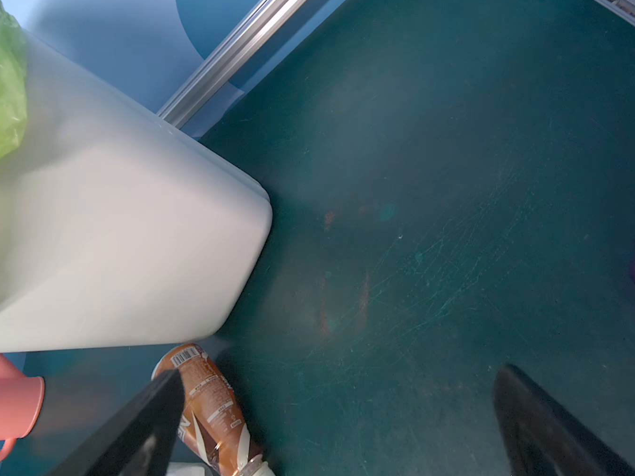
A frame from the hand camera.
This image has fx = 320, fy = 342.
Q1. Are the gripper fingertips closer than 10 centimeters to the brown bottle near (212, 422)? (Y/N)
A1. N

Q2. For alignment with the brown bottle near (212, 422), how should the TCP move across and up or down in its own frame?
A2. 10.5 centimeters to the left; 21.4 centimeters down

